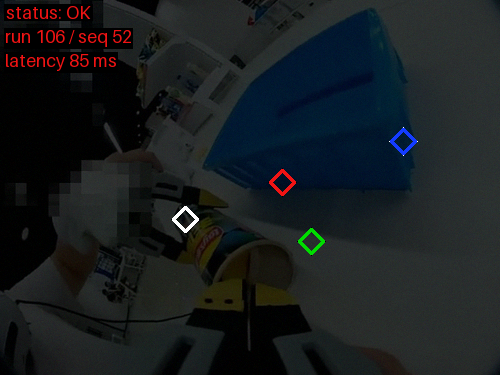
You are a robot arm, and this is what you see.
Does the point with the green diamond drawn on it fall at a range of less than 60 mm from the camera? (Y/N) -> N.
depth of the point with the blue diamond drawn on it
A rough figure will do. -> 83 mm.
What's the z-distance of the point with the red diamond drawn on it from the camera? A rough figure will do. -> 184 mm.
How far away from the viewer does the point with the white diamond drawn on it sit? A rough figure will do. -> 212 mm.
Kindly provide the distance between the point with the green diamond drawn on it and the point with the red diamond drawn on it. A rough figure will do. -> 64 mm.
